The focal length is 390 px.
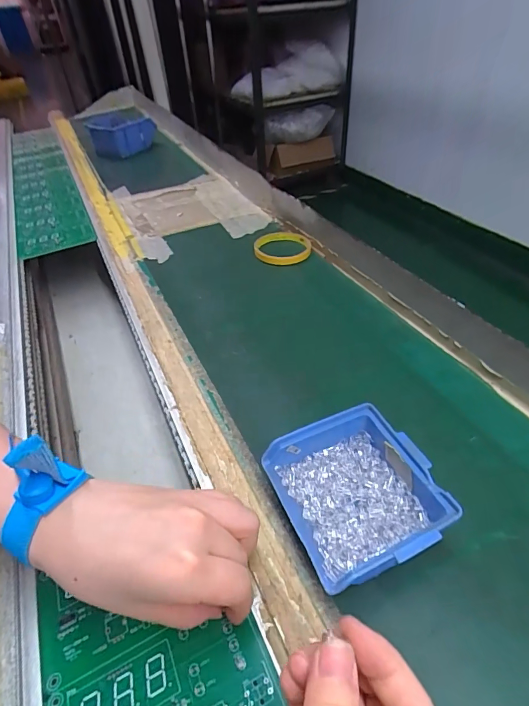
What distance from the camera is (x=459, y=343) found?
0.393 m

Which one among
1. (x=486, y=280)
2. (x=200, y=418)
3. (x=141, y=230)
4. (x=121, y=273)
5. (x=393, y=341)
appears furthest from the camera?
(x=486, y=280)

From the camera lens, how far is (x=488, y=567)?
25.8cm

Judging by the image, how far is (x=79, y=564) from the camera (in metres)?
0.202

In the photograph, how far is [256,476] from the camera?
0.312 metres

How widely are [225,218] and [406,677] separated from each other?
2.221 feet

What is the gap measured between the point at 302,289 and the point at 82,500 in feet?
1.202

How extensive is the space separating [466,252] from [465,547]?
2065 millimetres

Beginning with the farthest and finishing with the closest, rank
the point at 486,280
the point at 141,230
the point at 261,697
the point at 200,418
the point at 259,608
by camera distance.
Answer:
1. the point at 486,280
2. the point at 141,230
3. the point at 200,418
4. the point at 259,608
5. the point at 261,697

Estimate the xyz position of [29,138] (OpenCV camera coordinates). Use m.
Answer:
(-0.760, -0.692, 1.259)

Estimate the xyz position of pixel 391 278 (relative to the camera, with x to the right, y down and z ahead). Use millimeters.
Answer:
(147, -86, 453)

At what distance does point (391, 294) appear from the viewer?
46.4 centimetres

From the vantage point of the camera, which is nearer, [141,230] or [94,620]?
[94,620]

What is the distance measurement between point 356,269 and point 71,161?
0.923 metres

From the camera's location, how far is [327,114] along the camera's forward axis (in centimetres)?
237.4

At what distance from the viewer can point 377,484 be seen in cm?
28.5

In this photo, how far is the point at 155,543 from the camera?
0.661 ft

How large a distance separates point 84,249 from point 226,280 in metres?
0.466

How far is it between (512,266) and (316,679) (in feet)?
6.624

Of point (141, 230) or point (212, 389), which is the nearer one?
point (212, 389)

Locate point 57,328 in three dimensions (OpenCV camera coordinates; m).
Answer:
(-0.348, -0.041, 0.654)

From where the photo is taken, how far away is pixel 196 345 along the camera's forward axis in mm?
437

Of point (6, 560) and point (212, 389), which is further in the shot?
point (212, 389)
